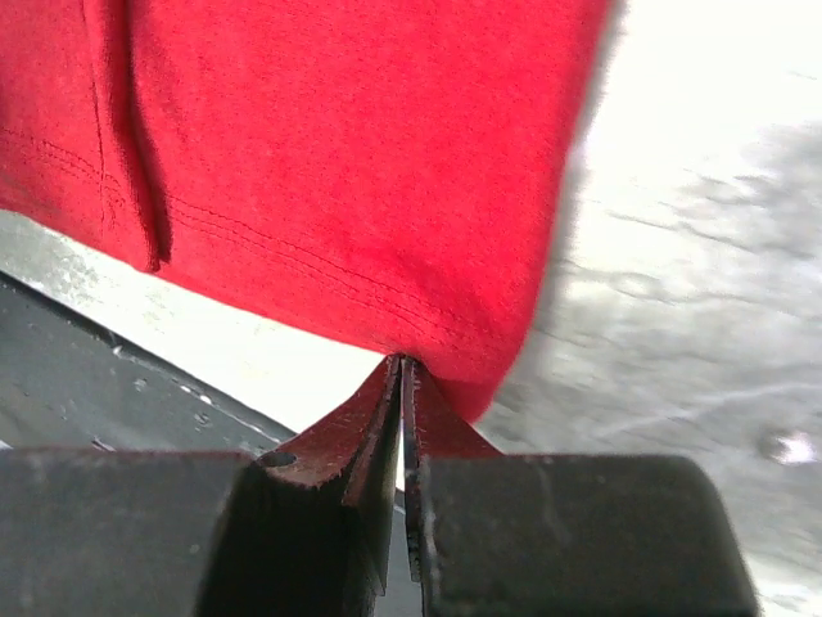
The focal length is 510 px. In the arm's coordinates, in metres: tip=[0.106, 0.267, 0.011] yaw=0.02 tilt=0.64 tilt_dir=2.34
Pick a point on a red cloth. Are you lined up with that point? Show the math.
Red cloth: pixel (338, 167)
Going straight down, the gripper lands at: (407, 364)
Offset right in the picture ~ -0.020 m
Offset up in the picture ~ 0.056 m
Picture right, in the arm's axes = (cos(yaw), sin(yaw)) = (cos(0.02), sin(0.02)) = (1.000, 0.020)
Picture up, in the arm's axes = (-sin(yaw), cos(yaw)) = (-0.020, 1.000)
Move = offset right * picture right + offset up * picture up = -0.020 * (1.000, 0.020) + 0.056 * (-0.020, 1.000) = (-0.021, 0.056) m
New position = tip + move = (0.106, 0.267) + (-0.021, 0.056) = (0.085, 0.323) m
Length of the move = sqrt((-0.021)**2 + 0.056**2) = 0.060 m
Lined up (within 0.02 m)? 0.060 >= 0.02, so no
